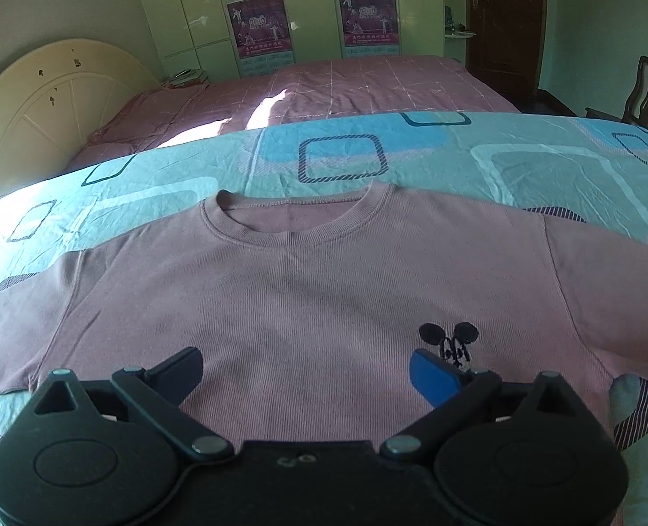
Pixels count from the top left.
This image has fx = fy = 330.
**Is the patterned bedspread at (513, 159) nearer the camera than point (559, 333) is? Answer yes or no. Write "none" for anything that's not in the picture.**
No

**Compute the norm of the vector from the pink sweatshirt at (315, 291) to point (288, 361). (Unit: cm)
Write "none" for anything that's not in the picture.**
6 cm

**Compute the depth of point (144, 278) in camera coordinates. (Unit: cm)**
29 cm

**Tell me the distance between the camera and point (380, 23). (Unit: cm)**
179 cm

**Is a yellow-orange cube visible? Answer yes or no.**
No

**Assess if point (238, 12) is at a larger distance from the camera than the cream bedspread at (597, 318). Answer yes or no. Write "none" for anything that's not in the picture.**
none

